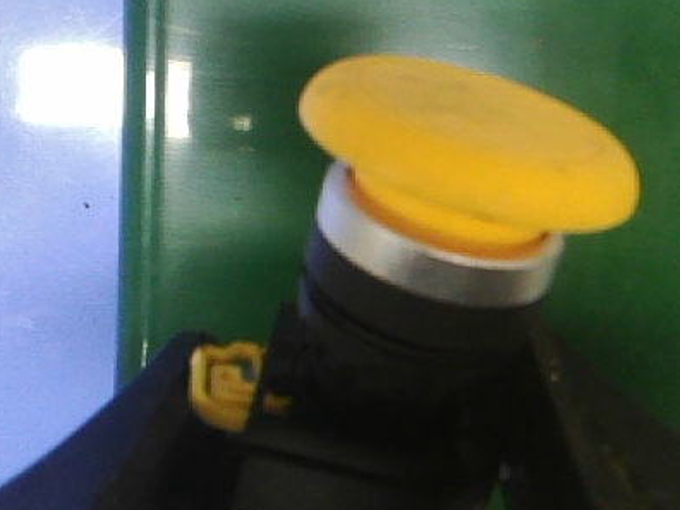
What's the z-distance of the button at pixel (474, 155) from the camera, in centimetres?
10.1 cm
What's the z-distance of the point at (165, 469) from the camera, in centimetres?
9.7 cm
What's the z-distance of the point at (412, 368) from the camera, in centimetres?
10.4 cm
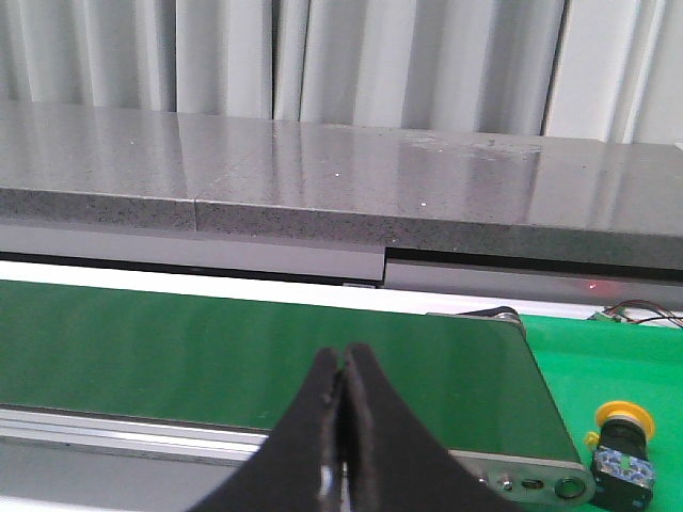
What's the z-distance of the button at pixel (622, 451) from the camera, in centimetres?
35.2 cm
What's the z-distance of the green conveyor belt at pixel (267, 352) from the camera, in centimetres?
37.1 cm
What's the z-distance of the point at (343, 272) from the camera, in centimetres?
62.9 cm
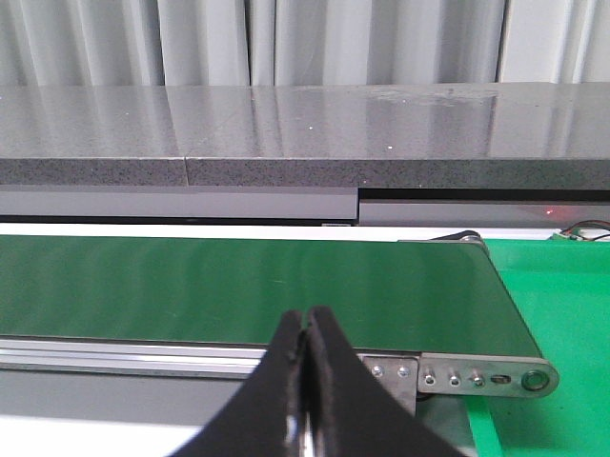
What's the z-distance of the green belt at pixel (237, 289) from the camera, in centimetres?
36.3 cm
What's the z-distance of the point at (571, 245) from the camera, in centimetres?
49.1 cm
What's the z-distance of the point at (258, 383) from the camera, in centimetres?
8.0 cm
